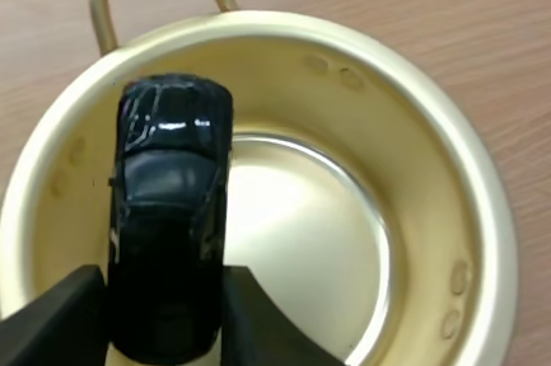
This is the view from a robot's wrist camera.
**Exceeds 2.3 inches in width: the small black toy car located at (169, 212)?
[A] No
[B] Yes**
[A]

